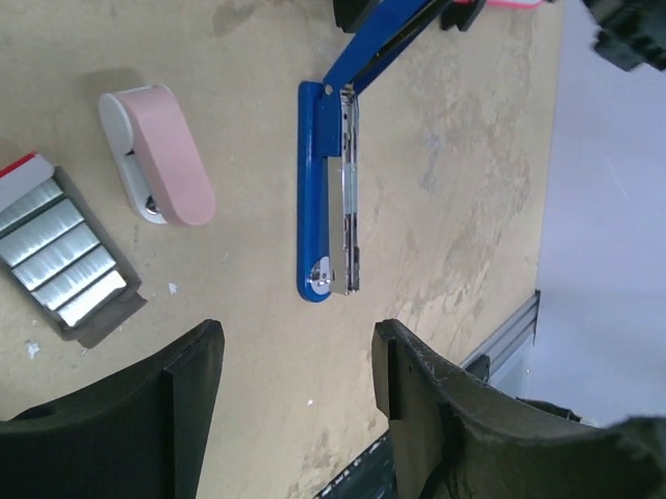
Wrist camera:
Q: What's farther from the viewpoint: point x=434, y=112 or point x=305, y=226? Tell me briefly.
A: Looks like point x=434, y=112.
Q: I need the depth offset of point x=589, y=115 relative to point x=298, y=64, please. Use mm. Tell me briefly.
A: About 343 mm further away.
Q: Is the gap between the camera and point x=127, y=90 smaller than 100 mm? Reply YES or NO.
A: NO
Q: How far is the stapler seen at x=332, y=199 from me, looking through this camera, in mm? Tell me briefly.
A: Estimated at 299 mm.
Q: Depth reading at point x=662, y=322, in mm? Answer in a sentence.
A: I'd say 629 mm.
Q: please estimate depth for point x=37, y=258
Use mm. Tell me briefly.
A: 188 mm.
